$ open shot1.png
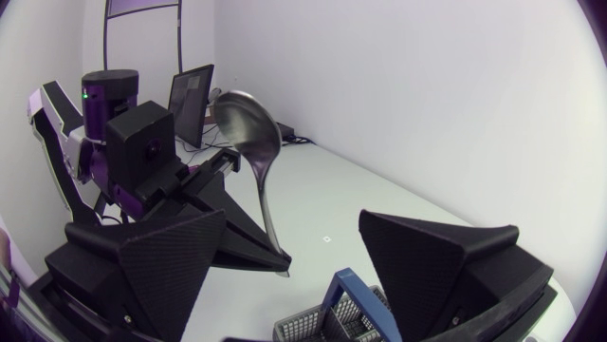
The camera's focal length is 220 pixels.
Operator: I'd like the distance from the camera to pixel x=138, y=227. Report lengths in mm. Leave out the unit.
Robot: 51
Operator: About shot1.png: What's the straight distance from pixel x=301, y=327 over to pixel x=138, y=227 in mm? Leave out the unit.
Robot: 277
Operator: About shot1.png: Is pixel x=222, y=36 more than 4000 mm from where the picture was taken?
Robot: no
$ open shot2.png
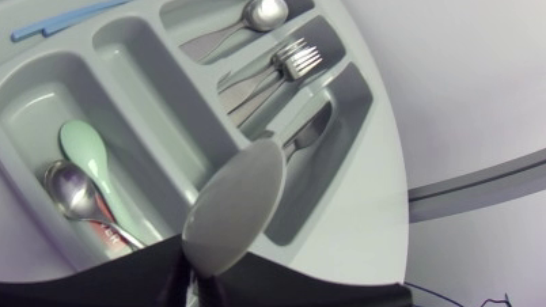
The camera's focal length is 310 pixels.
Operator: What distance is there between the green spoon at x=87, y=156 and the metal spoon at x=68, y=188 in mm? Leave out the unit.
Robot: 23
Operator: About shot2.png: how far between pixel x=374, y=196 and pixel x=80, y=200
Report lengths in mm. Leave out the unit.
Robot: 380
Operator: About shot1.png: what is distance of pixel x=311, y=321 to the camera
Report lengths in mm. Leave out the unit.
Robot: 229
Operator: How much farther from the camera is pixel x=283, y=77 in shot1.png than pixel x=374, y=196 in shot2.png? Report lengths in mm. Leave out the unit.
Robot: 767
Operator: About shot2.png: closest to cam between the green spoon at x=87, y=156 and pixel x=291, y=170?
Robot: green spoon at x=87, y=156
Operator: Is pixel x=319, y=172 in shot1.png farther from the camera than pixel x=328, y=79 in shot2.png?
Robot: yes
